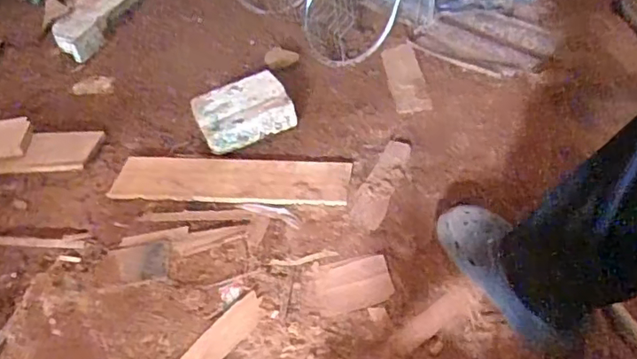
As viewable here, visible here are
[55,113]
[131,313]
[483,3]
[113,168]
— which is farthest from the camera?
[483,3]

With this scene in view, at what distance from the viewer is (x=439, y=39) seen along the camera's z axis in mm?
1225

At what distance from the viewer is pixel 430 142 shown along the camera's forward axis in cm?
100.4

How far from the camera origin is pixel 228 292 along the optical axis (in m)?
0.794

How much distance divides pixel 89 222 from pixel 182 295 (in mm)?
238

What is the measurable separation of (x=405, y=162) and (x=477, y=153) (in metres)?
0.146

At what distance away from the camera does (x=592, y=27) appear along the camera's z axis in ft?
4.657

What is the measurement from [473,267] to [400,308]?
12.6 cm

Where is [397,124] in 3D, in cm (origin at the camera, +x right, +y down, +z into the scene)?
(15.3, -10.6, 103.7)

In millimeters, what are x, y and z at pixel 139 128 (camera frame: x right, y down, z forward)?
(-359, -102, 1105)

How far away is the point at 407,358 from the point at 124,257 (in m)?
0.461

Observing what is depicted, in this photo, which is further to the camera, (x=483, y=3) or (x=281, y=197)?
(x=483, y=3)

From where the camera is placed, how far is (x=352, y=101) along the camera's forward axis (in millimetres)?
1101

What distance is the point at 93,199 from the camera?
95.4 centimetres

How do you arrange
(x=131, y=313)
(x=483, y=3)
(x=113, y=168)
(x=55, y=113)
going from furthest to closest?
1. (x=483, y=3)
2. (x=55, y=113)
3. (x=113, y=168)
4. (x=131, y=313)

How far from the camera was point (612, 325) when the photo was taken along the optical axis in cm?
72.1

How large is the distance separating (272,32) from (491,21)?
1.745ft

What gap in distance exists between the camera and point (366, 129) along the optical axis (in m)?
1.035

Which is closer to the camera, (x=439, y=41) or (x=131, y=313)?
(x=131, y=313)

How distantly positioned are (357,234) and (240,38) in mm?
660

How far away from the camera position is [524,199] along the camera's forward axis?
901 millimetres

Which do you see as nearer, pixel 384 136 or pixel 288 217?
pixel 288 217

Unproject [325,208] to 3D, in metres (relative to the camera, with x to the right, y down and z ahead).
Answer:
(0.012, 0.048, 0.885)
